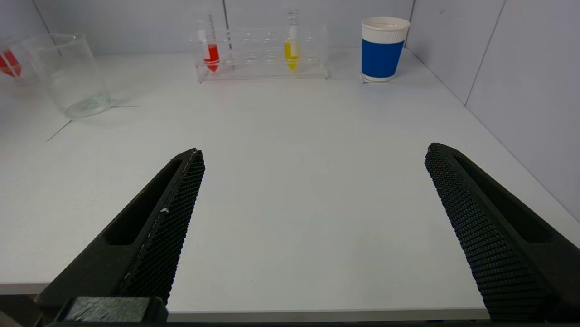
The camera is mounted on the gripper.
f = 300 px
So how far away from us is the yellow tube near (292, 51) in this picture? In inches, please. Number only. 20.1
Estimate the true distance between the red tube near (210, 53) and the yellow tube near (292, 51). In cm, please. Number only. 14.4
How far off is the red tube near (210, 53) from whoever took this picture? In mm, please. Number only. 520
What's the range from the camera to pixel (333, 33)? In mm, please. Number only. 654
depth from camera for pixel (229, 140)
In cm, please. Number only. 38.3
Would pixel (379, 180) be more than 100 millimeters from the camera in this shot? yes
